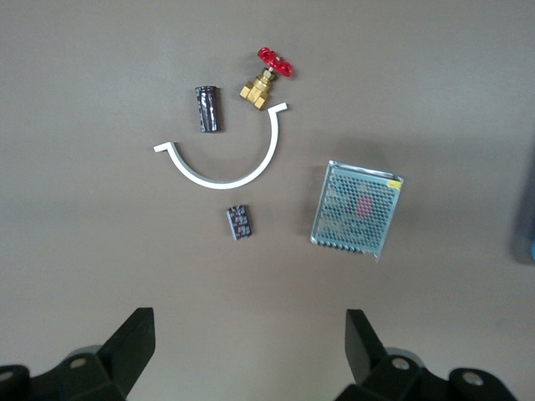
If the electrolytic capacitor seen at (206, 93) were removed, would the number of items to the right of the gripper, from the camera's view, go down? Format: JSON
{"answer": "no"}
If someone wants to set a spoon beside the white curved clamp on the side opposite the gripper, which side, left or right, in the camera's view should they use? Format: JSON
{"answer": "left"}
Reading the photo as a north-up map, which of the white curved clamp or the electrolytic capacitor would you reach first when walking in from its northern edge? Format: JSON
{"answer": "the electrolytic capacitor"}
